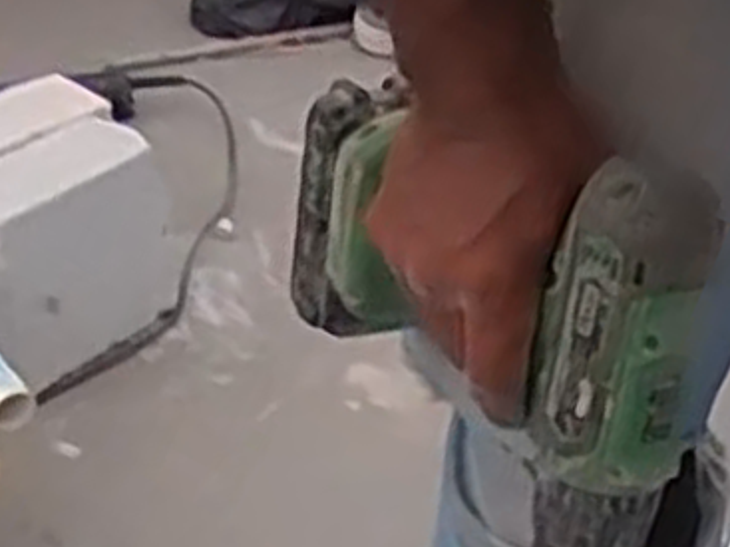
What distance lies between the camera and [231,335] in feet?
4.632

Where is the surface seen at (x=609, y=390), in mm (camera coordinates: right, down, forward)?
(86, 41, 511)

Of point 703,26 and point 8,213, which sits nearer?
point 703,26

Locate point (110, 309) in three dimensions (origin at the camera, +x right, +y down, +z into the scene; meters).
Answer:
(-0.244, 0.034, 1.373)

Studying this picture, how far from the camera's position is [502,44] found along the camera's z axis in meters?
0.537

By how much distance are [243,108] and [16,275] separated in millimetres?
560

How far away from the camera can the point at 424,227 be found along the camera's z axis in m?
0.556

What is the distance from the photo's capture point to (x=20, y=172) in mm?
1294

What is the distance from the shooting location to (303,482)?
4.167 feet

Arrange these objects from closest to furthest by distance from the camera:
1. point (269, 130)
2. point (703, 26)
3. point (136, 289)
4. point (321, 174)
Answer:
1. point (703, 26)
2. point (321, 174)
3. point (136, 289)
4. point (269, 130)

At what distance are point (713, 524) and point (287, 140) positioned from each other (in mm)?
1072

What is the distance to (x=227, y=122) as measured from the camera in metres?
1.725

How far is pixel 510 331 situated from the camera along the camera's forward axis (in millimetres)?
543

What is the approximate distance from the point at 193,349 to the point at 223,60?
56.4cm

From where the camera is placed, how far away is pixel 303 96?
1.778m

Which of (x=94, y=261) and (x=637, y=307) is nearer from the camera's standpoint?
(x=637, y=307)

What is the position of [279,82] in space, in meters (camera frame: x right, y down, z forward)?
(-0.106, -0.235, 1.795)

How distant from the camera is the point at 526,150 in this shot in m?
0.539

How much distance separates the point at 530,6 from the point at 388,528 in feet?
2.532

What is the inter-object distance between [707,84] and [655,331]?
5.25 inches

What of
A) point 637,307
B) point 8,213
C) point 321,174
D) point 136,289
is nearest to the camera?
point 637,307

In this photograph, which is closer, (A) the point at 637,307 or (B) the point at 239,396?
(A) the point at 637,307

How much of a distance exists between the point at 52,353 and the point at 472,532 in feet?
2.190
